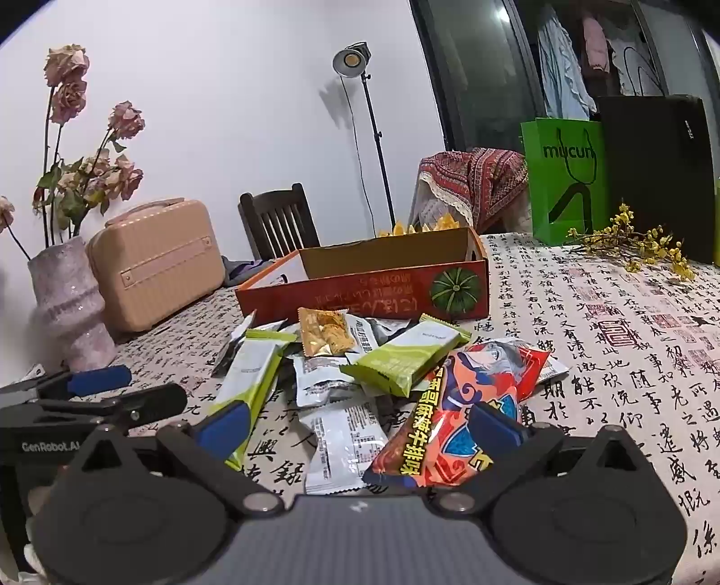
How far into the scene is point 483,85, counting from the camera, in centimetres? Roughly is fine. 160 centimetres.
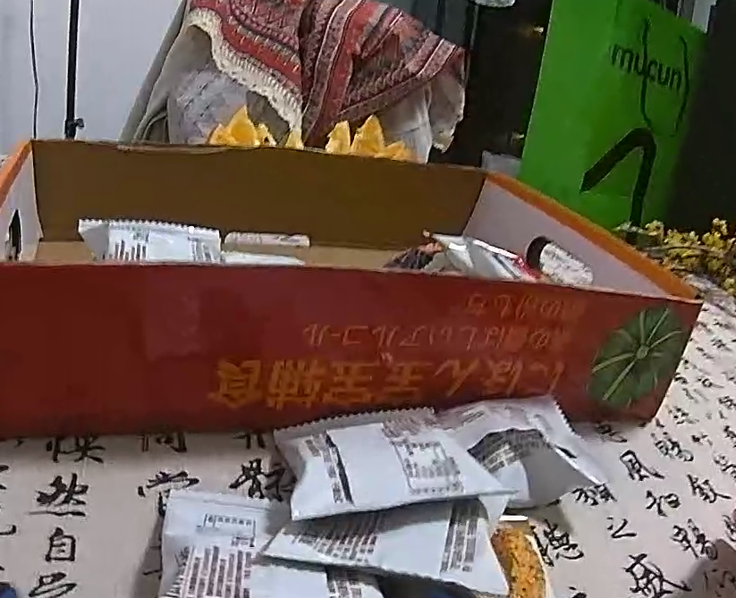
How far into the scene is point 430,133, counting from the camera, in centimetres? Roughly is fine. 139 centimetres.
